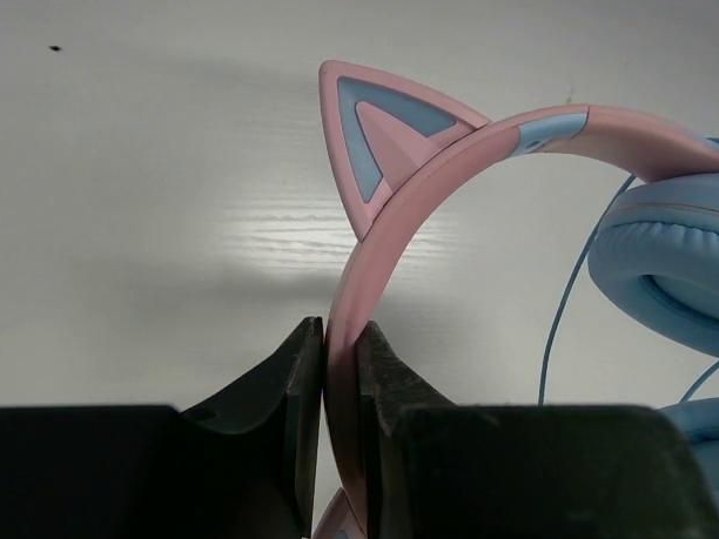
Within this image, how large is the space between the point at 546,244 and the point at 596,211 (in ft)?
0.20

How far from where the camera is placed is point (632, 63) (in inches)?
15.95

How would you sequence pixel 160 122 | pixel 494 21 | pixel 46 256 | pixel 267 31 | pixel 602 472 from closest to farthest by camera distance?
pixel 602 472, pixel 46 256, pixel 160 122, pixel 267 31, pixel 494 21

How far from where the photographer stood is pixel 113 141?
0.818ft

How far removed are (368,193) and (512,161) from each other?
9.55 inches

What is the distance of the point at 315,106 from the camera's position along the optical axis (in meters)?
0.29

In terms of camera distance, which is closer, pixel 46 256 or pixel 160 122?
pixel 46 256

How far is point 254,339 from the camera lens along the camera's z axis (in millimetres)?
261

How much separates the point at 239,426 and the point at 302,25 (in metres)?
0.30

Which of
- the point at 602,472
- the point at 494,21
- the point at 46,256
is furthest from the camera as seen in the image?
the point at 494,21

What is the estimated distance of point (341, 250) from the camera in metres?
0.29

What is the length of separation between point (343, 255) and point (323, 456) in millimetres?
120

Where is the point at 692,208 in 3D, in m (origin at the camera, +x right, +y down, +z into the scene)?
(0.101, -0.019, 0.139)

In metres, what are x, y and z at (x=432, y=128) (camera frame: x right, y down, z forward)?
(0.022, -0.043, 0.140)

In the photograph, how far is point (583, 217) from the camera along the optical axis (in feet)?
1.18

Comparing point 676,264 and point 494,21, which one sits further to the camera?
point 494,21

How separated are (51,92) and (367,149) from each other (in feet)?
0.67

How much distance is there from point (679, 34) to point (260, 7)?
0.40 m

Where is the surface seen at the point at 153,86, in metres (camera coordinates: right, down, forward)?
(-0.117, -0.104, 0.261)

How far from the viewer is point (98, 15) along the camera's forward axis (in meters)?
0.26

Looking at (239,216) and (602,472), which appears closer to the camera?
(602,472)

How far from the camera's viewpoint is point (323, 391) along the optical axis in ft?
0.42

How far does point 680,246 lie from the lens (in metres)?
0.14
